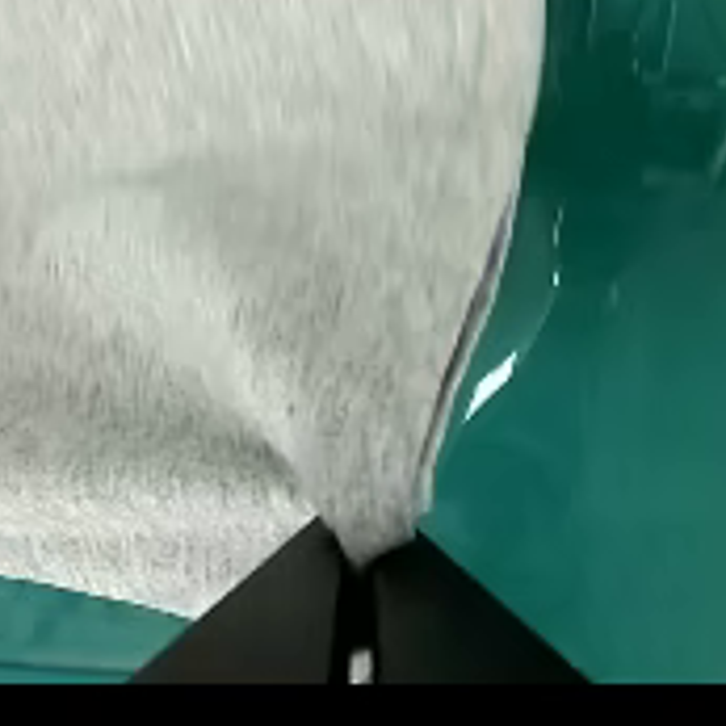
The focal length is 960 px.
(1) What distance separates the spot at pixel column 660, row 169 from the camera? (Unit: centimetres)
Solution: roughly 25.4 cm
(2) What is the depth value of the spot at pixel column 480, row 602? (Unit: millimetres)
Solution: roughly 123 mm
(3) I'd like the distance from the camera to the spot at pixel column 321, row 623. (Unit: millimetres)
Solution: roughly 119 mm
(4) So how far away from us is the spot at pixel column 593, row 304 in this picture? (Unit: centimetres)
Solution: roughly 26.6 cm
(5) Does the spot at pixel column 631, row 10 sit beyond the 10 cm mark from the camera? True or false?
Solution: true
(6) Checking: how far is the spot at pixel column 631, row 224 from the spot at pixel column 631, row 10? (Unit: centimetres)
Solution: roughly 5.3 cm
